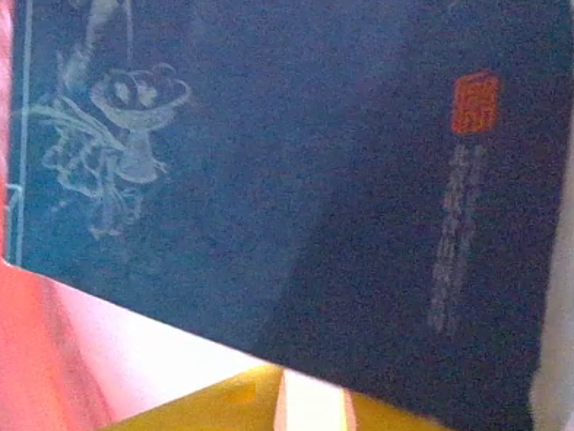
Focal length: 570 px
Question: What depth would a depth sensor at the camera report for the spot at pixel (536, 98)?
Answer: It's 6.7cm away.

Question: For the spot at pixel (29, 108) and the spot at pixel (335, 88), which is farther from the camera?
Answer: It's the spot at pixel (29, 108).

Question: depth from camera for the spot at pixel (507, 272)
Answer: The spot at pixel (507, 272) sits about 6.9cm away.

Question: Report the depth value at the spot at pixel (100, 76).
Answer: About 12.0cm.

